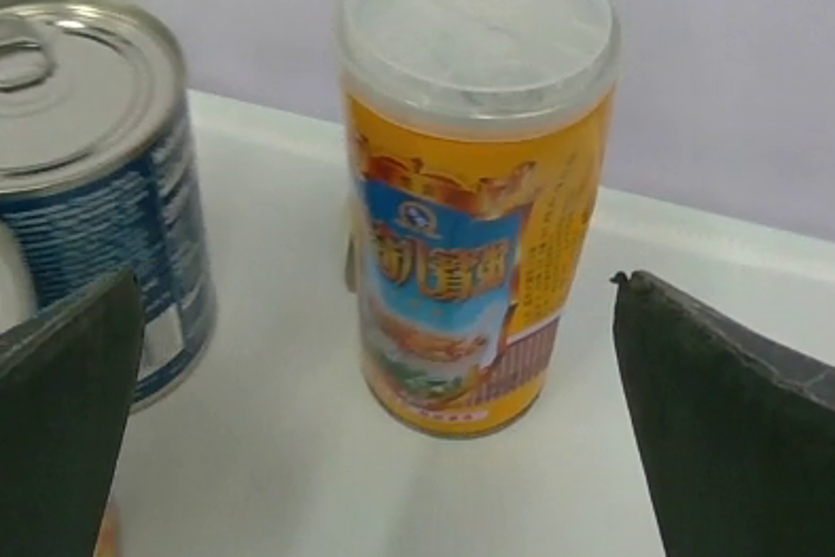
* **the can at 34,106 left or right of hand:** left
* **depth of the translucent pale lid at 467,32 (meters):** 0.18
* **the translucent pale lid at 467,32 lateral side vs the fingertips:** right
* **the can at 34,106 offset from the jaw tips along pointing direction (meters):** 0.08
